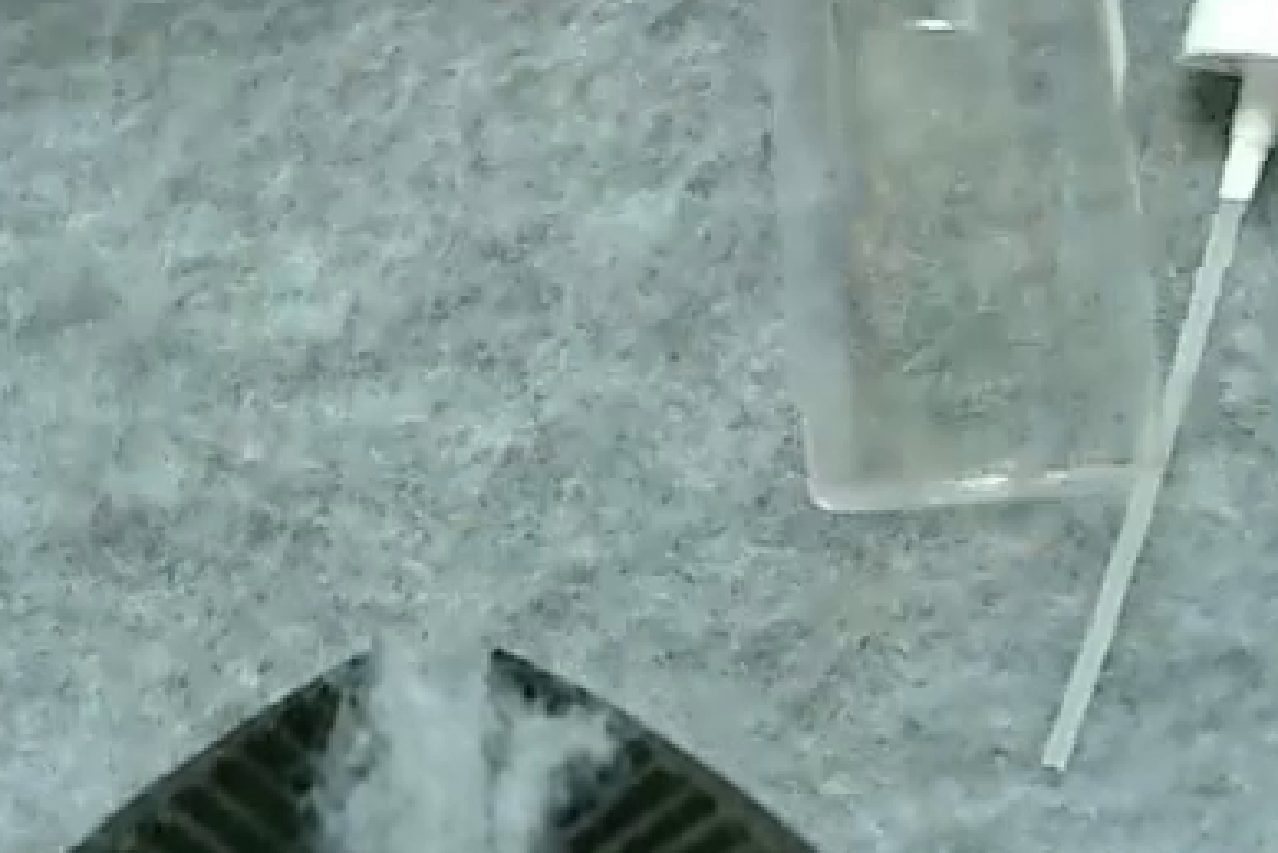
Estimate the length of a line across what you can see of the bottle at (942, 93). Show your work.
Physical size ≈ 4.6 cm
Edges: (778, 105), (1120, 82)
Apparent size = √((1120 - 778)² + (105 - 82)²) = 343 px
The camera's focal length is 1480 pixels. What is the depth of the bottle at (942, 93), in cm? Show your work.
Depth = focal length × physical size / apparent size = 1480 × 4.6 / 343 = 19.8 cm
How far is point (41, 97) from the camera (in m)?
0.219
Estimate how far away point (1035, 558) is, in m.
0.203
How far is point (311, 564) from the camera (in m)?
0.212
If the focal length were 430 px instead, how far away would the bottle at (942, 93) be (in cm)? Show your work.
Depth = focal length × physical size / apparent size = 430 × 4.6 / 343 = 5.8 cm
